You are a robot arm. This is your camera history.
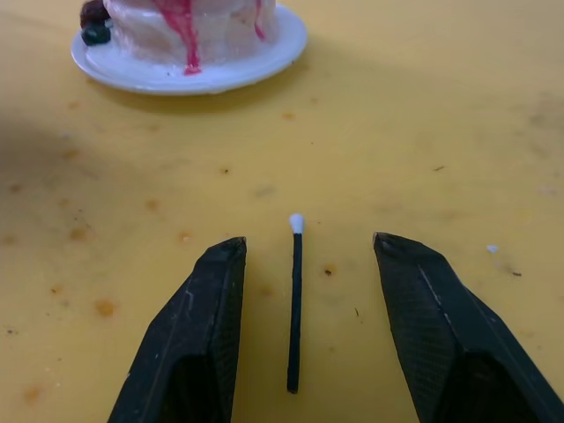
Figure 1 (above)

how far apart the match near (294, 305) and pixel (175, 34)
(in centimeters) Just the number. 12.4
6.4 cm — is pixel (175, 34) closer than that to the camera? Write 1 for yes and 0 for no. 0
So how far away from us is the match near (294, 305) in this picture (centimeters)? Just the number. 9.9
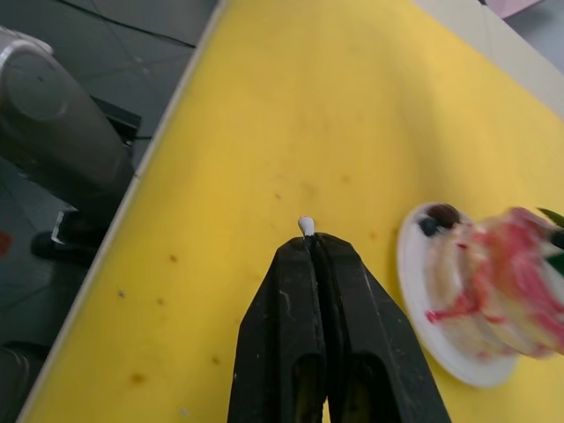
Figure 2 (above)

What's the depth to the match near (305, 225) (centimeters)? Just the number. 10.4
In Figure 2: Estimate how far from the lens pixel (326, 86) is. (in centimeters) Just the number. 25.8
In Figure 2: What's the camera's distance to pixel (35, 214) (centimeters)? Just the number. 77.8
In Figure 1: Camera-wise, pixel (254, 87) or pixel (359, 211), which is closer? pixel (359, 211)
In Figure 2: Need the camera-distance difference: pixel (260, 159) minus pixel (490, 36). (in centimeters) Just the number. -35.9
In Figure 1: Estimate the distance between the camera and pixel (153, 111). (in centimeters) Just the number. 16.0
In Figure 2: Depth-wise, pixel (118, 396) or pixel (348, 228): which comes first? pixel (118, 396)
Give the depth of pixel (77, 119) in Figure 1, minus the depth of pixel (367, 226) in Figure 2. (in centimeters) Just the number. -7.0
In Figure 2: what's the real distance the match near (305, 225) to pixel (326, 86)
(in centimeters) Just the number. 18.4
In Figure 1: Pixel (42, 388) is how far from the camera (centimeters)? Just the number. 8.4
